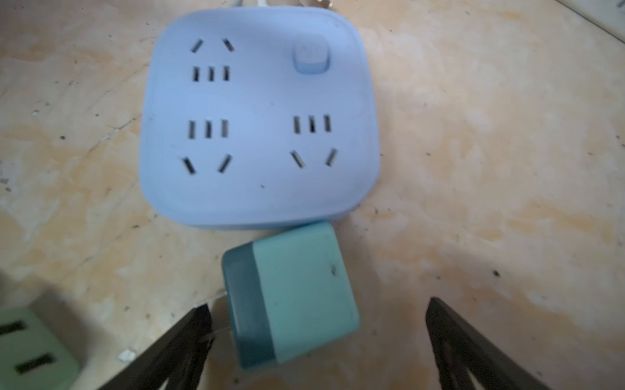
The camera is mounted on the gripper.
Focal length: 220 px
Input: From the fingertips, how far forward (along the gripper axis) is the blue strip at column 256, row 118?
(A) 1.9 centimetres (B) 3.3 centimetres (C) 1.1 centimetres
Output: B
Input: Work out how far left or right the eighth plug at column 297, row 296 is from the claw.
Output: left 0.7 centimetres
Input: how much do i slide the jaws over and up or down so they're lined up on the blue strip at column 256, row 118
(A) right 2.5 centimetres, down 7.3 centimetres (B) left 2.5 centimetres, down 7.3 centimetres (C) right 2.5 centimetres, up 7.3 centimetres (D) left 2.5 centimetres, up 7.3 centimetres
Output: D
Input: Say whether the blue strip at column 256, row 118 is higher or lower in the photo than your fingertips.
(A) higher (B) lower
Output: A
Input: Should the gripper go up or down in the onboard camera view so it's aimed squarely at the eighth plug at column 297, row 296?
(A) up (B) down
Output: A
